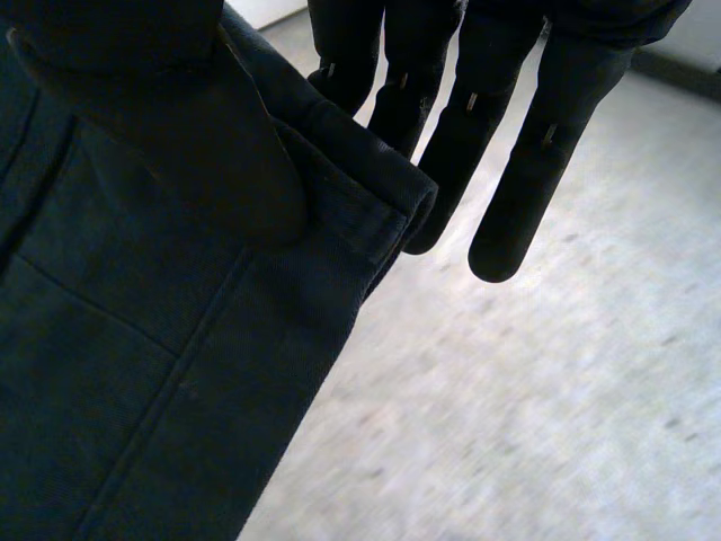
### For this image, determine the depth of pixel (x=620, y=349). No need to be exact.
55 cm

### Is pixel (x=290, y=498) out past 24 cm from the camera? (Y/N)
Y

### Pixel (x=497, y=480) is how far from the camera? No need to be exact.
46 cm

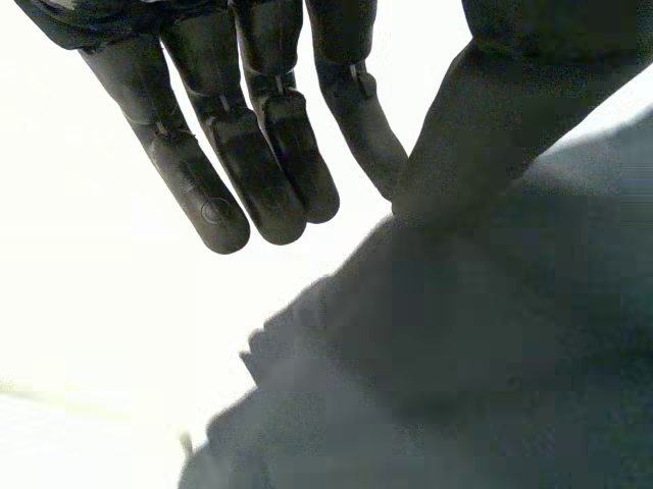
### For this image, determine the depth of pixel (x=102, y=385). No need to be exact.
51 cm

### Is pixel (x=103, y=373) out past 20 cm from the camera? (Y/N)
Y

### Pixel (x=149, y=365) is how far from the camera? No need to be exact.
53 cm

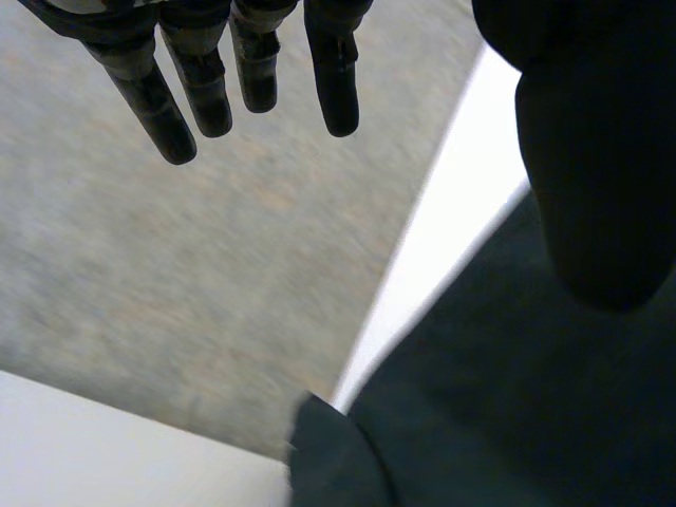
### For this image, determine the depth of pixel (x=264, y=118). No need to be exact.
46 cm

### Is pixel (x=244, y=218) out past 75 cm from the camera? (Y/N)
N

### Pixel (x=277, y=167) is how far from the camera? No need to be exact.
46 cm

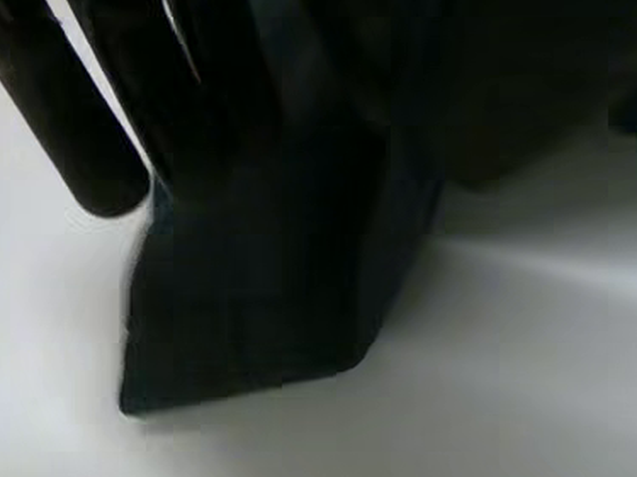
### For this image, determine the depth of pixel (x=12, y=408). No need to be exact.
30 cm

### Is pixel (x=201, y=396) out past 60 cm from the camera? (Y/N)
N

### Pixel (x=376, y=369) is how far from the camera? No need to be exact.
25 cm

